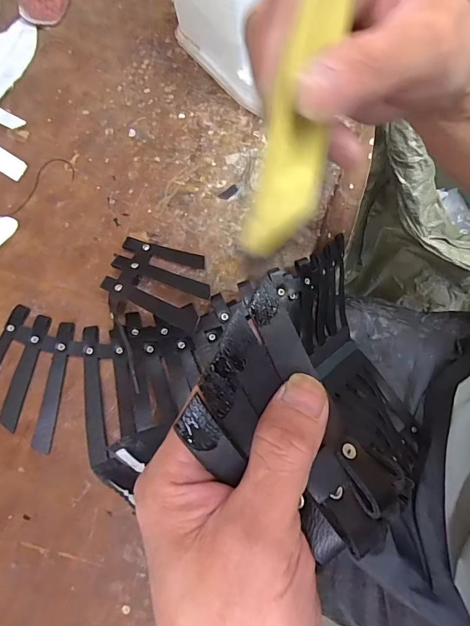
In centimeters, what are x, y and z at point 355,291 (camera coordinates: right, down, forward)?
(24.6, -4.6, 77.0)

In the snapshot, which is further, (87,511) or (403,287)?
(403,287)

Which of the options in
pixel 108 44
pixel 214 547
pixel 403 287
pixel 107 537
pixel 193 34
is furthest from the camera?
pixel 403 287

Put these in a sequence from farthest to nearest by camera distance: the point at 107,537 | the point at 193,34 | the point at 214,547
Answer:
the point at 193,34
the point at 107,537
the point at 214,547

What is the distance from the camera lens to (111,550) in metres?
0.340

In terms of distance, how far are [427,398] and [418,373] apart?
1.07 inches

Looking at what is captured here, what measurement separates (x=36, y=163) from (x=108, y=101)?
0.102 metres

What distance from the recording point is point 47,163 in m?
0.411

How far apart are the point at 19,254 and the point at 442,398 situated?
45.6cm

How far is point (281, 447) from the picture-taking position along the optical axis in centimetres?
13.5

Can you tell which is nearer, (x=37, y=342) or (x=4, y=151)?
(x=37, y=342)

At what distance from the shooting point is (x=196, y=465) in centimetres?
14.9

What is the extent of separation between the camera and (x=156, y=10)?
43.7cm

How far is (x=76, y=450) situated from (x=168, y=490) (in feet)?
0.795

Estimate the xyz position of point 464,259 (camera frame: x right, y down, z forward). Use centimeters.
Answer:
(34.4, -8.1, 54.6)

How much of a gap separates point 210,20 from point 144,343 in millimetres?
308

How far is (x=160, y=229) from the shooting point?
385 millimetres

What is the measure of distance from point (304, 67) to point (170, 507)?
0.509 ft

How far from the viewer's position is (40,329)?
37.2cm

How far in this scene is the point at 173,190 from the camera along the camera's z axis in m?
0.392

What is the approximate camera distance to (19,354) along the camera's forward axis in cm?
37.2

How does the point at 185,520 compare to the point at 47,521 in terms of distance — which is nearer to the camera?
the point at 185,520

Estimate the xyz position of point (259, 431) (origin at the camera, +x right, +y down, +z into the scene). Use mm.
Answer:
(9, 42, 144)
